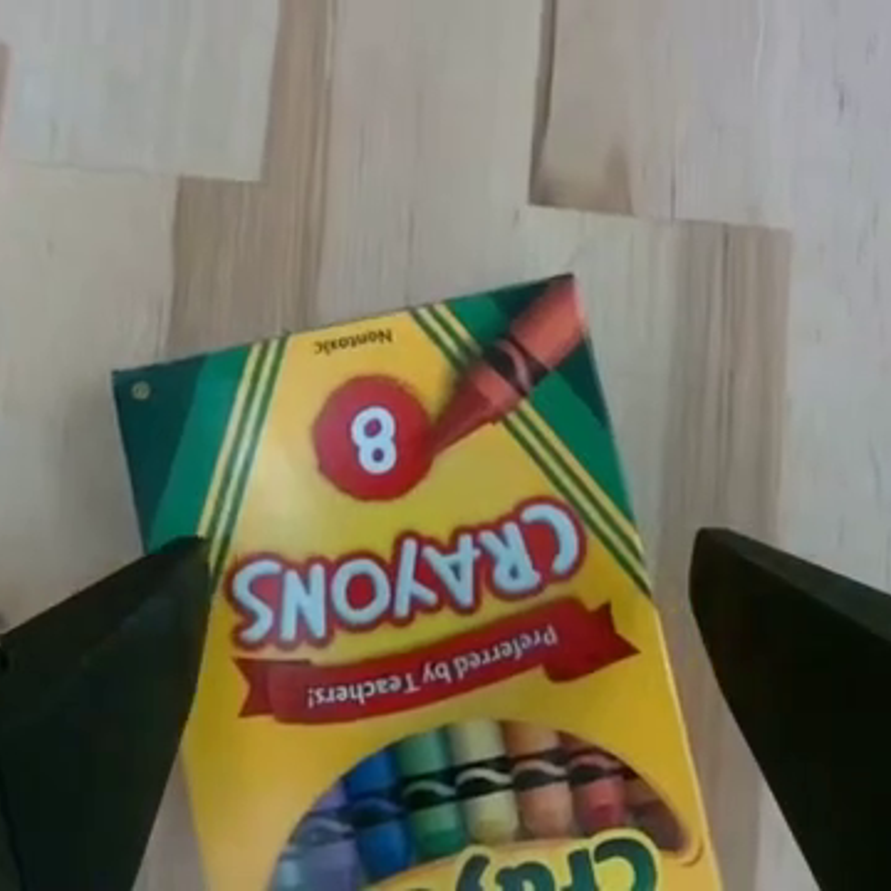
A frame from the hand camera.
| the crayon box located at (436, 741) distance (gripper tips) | 22 millimetres |
